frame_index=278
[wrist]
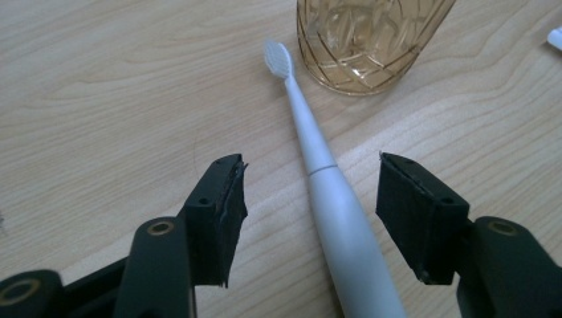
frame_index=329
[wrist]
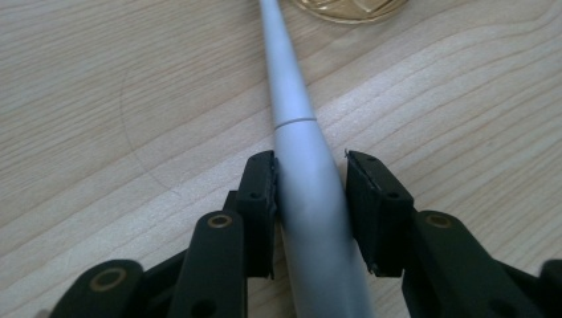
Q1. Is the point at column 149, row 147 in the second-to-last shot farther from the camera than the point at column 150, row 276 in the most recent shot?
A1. Yep.

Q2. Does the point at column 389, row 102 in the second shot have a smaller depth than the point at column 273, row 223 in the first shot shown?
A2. Yep.

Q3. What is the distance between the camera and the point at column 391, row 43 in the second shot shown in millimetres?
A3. 124 mm.

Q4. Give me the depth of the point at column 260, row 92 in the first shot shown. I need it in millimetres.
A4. 173 mm.

